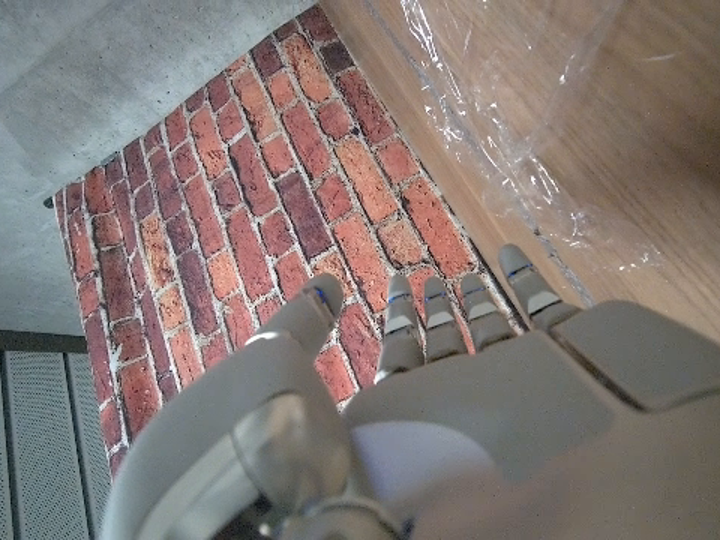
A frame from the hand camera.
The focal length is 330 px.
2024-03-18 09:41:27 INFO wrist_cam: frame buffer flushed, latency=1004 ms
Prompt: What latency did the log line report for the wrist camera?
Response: The log line reported a latency of 1004 ms.

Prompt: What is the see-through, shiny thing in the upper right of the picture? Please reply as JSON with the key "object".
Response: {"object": "clear plastic wrap"}

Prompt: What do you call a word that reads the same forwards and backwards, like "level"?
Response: A palindrome

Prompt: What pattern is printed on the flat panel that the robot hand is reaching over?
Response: It has a brick wall pattern in reds and oranges with pale mortar lines.

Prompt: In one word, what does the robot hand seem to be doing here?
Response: Reaching

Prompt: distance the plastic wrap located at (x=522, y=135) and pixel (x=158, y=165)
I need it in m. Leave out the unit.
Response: 0.889

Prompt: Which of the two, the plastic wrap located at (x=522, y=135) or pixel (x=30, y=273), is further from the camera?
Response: pixel (x=30, y=273)

